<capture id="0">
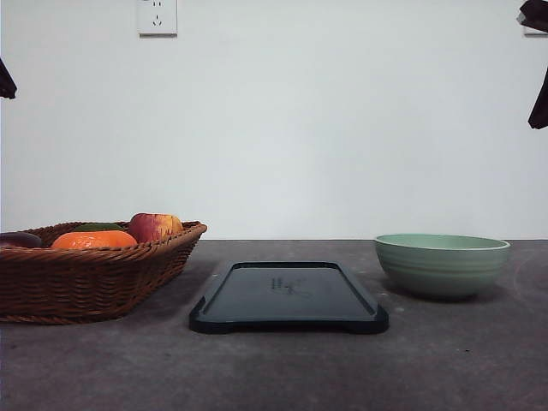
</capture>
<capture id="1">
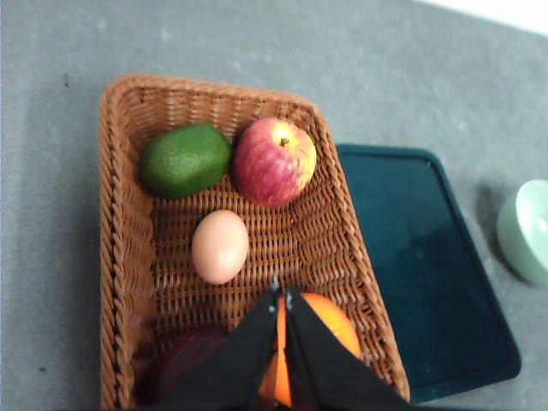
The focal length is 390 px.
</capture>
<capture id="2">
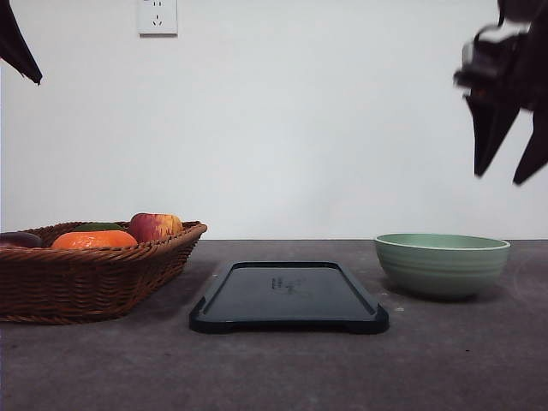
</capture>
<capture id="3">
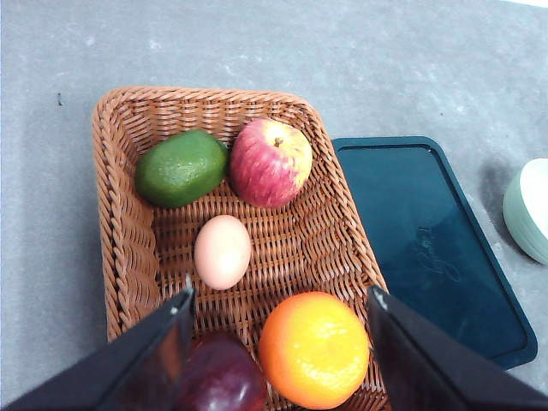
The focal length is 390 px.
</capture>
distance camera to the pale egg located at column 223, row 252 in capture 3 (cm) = 29
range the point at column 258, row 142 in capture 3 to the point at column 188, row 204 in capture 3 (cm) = 9
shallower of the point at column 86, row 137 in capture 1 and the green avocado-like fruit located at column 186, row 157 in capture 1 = green avocado-like fruit located at column 186, row 157 in capture 1
